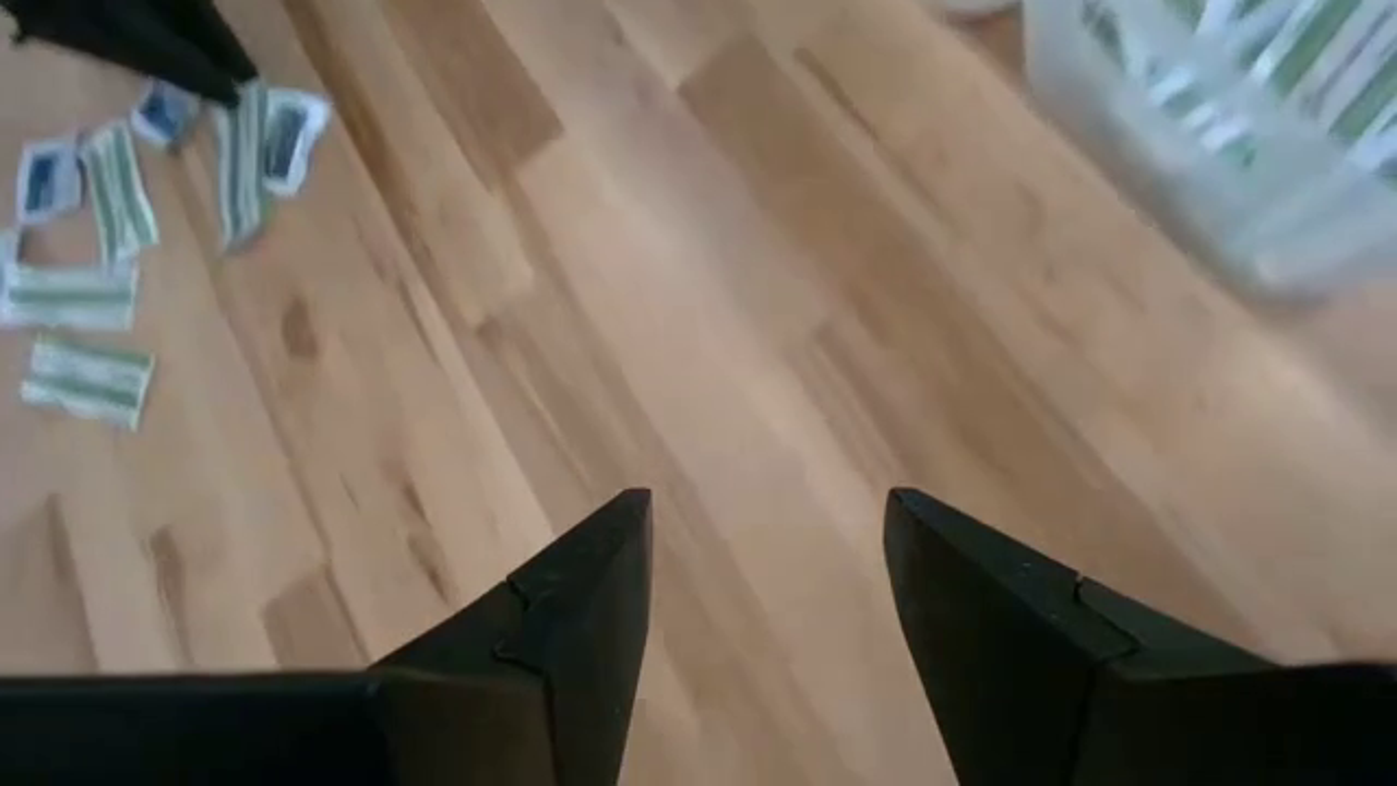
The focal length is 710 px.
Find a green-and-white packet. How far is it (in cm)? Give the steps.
Pixel: (90, 380)
Endpoints: (78, 416), (95, 348)
Size in pixels = sqrt((95 - 78)^2 + (416 - 348)^2) = 70 px
Physical size: about 3.5 cm
Depth = focal length * physical size / size in pixels = 710 * 3.5 / 70 = 35.5 cm
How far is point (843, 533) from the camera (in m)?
0.23
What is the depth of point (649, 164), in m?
0.28
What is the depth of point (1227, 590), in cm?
19.1
